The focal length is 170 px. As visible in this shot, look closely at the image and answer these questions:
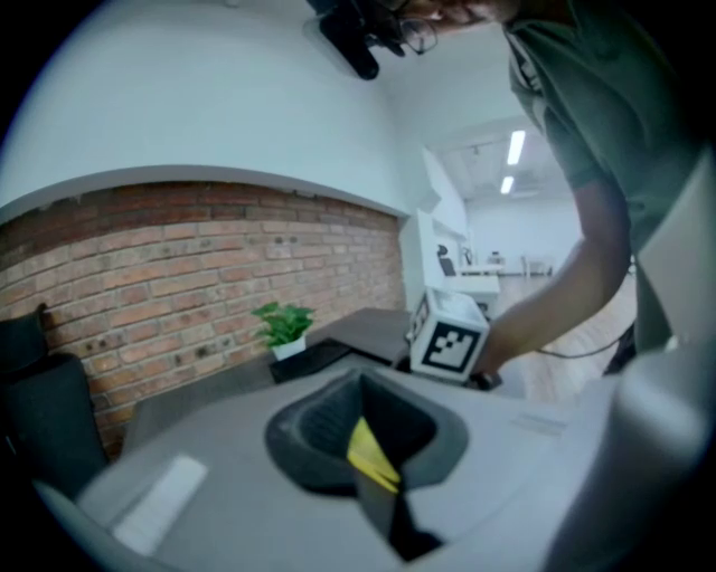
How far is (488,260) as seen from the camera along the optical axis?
4959 millimetres

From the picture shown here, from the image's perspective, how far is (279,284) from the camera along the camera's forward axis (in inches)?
26.52

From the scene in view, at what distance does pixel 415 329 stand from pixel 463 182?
5.76 m

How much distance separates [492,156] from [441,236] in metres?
2.60

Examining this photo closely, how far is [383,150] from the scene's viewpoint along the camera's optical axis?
1.09 m

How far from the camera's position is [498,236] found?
4.61m

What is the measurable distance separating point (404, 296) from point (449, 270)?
41.30 inches

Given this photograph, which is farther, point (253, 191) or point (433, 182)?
point (433, 182)

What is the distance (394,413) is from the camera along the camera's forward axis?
81 mm

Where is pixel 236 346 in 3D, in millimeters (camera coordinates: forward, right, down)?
(528, -464, 225)

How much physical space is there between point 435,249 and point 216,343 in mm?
1900

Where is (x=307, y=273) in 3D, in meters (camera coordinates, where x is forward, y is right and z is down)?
(0.781, -0.255, -0.066)

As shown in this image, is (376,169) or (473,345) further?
(376,169)

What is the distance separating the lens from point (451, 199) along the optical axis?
126.94 inches

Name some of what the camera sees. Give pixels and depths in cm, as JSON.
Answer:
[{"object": "box", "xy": [446, 339], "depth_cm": 15.2}]

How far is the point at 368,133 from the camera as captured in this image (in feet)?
3.12

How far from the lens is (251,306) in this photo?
582mm

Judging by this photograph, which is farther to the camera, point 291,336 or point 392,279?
point 392,279
